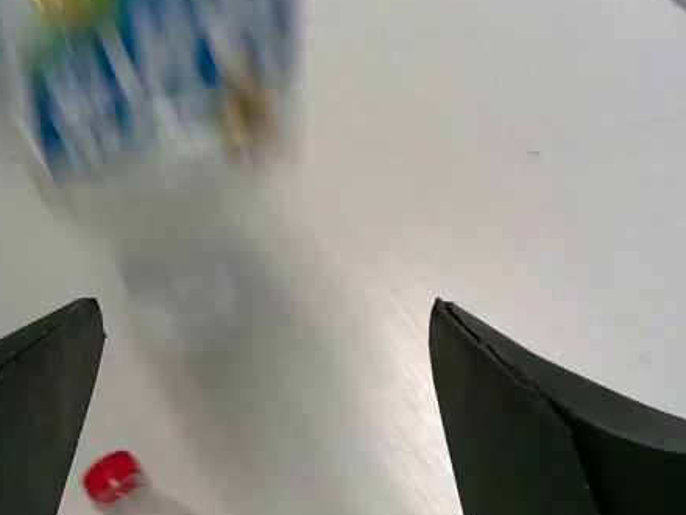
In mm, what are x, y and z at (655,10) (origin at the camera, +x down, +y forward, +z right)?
(-185, 472, 233)

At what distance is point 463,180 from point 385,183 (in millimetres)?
54

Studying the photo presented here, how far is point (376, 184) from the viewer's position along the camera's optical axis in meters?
0.438

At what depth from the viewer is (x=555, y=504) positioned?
8.3cm

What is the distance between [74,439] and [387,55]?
16.33 inches

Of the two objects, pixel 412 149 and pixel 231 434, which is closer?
pixel 231 434

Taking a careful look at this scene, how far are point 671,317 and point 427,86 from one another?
22.8cm

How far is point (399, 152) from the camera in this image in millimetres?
447

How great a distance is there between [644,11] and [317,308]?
1.093 ft

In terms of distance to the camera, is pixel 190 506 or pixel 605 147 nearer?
pixel 190 506

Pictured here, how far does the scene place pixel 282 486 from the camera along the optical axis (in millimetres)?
367

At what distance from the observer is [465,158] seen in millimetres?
440

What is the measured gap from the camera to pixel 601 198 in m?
0.419

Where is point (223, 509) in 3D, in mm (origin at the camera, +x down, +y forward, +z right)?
(152, 364, -72)

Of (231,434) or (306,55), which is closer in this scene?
(231,434)

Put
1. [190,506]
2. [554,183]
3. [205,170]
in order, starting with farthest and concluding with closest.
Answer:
1. [205,170]
2. [554,183]
3. [190,506]

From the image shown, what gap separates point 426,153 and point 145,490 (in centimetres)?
29.4

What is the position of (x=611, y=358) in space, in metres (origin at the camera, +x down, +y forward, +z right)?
(0.060, 0.380, 0.160)

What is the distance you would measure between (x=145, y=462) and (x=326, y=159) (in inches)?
9.52

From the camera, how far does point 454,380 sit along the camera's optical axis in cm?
13.0

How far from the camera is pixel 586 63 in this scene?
1.510 ft

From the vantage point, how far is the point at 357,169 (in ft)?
1.458

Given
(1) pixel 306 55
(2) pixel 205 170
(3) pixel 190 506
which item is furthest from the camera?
(1) pixel 306 55
